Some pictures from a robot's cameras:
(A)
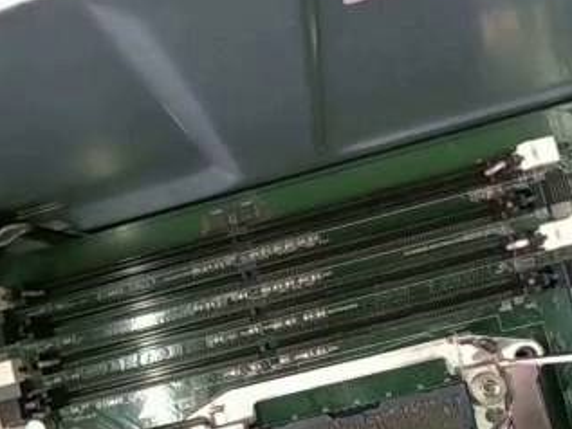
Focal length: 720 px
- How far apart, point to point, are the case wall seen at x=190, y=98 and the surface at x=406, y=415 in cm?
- 10.9 cm
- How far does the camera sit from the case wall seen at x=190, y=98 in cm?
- 12.5 cm
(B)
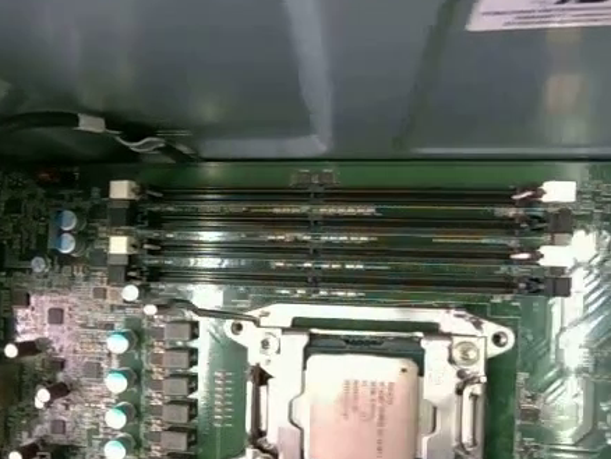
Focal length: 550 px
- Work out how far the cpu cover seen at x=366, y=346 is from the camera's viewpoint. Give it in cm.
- 19.6 cm
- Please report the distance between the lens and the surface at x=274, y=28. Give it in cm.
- 10.5 cm
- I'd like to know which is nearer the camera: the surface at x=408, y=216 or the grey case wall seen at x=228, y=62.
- the grey case wall seen at x=228, y=62
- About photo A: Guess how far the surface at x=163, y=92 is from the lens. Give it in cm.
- 11.8 cm
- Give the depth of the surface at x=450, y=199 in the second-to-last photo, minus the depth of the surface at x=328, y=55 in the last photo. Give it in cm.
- 8.1 cm
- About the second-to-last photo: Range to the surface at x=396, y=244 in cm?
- 19.7 cm
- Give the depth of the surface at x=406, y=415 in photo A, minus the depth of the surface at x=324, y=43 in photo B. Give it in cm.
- 7.8 cm
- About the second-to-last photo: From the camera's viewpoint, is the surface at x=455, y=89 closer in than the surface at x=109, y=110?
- no
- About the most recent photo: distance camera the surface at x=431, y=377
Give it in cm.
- 18.9 cm
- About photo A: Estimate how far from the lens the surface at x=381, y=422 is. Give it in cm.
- 19.0 cm
